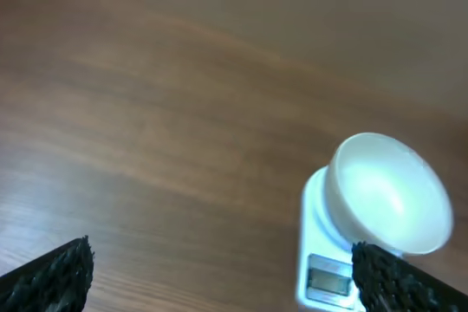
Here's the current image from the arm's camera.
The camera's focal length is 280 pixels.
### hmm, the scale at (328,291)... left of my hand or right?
Right.

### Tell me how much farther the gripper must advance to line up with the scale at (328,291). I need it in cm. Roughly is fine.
About 17 centimetres.

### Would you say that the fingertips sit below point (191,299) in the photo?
No.

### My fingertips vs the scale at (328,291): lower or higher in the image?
Higher.

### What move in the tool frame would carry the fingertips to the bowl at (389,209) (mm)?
Right: 238 millimetres, then down: 181 millimetres, then forward: 269 millimetres.

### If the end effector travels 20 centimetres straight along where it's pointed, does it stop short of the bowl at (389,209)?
Yes.

